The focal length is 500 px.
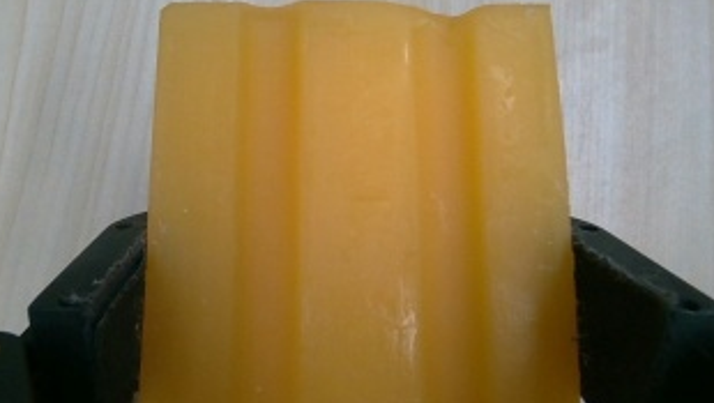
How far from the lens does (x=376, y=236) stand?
0.076 meters

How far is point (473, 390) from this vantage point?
0.243ft

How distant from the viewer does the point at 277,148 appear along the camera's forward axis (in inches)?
3.04

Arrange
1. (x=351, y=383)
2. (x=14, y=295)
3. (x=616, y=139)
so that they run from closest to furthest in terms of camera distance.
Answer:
1. (x=351, y=383)
2. (x=14, y=295)
3. (x=616, y=139)

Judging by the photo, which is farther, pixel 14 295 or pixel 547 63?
pixel 14 295

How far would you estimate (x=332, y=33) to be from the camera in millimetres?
80

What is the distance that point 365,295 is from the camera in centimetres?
7.4

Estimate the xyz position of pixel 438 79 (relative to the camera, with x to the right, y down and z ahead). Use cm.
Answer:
(1.3, -1.9, 8.2)

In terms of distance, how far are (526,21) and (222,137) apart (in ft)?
0.174

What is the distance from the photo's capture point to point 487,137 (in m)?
0.081

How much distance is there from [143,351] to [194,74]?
0.044 metres

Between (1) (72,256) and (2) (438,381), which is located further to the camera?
(1) (72,256)

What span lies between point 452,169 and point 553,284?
23mm

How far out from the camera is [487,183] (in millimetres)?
79

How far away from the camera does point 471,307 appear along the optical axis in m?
0.076

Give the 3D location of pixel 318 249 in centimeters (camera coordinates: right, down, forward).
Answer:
(-0.6, 0.7, 7.5)

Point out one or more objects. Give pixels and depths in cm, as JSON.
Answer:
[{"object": "block", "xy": [358, 245], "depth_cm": 7.5}]

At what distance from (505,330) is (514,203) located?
0.063ft
